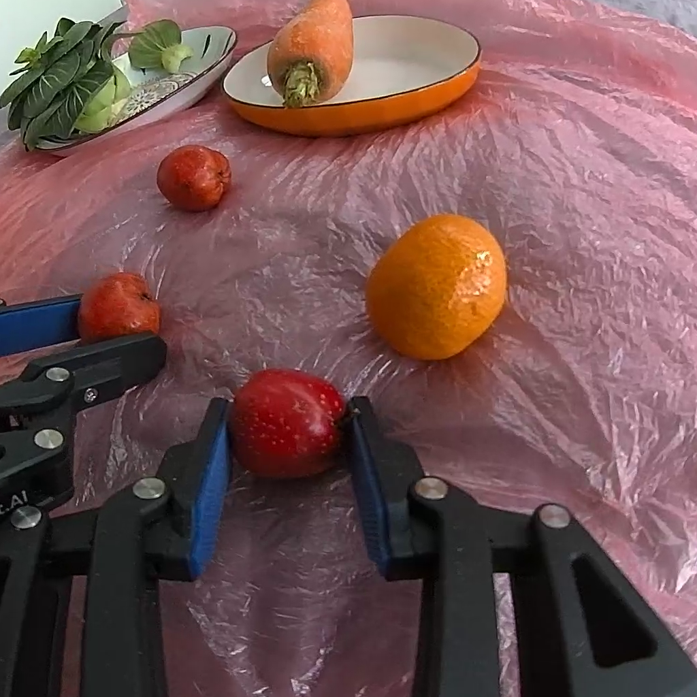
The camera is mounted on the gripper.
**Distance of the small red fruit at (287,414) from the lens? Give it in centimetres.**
10.2 cm

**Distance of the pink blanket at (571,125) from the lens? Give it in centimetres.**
15.9 cm

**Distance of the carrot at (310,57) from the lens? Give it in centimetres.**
19.7 cm

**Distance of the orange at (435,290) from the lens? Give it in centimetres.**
10.4 cm

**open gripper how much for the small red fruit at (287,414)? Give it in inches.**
1.1 in

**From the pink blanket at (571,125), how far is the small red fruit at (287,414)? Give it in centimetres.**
18.9 cm

